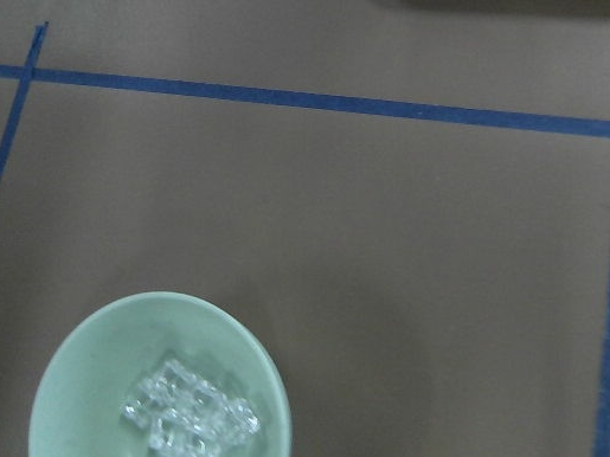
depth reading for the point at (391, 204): 31.3 cm
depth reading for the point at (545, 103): 30.0 cm
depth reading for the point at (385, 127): 32.3 cm
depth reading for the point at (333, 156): 32.8 cm
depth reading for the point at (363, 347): 30.4 cm
